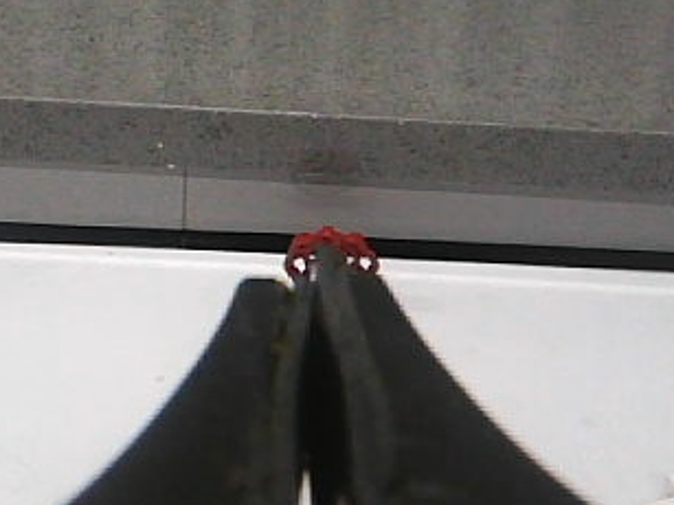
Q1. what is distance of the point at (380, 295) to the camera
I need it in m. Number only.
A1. 0.107

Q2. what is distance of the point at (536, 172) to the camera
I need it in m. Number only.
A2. 0.628

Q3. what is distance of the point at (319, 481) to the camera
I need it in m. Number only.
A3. 0.112

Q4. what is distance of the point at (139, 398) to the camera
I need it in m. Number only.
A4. 0.547

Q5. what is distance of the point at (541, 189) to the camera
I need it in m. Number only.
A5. 0.636

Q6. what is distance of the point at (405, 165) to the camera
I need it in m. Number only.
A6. 0.627

